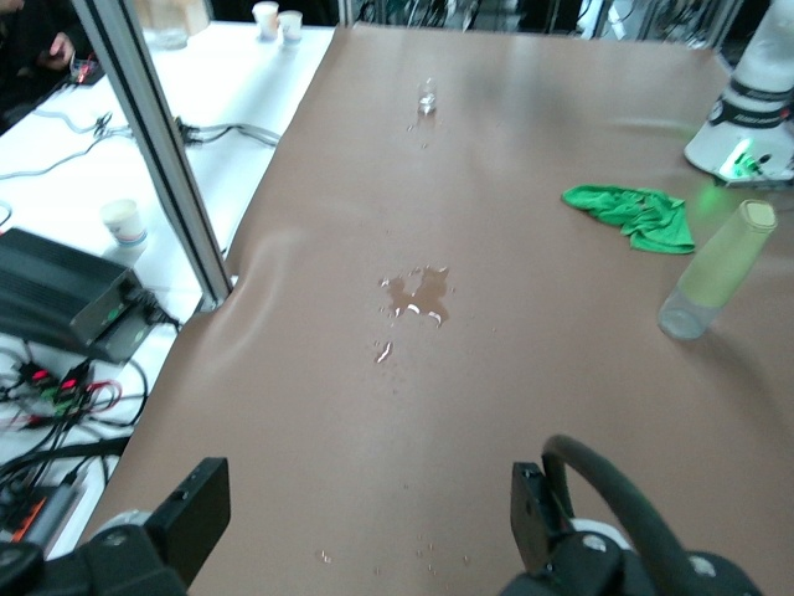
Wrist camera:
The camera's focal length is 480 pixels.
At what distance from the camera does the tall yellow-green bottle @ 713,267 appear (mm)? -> 669
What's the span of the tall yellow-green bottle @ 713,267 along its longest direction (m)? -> 0.237
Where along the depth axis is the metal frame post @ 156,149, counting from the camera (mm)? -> 578
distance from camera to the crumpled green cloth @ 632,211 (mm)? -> 934
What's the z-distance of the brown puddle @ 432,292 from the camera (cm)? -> 83.4
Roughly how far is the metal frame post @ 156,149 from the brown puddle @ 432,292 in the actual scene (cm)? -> 46.5
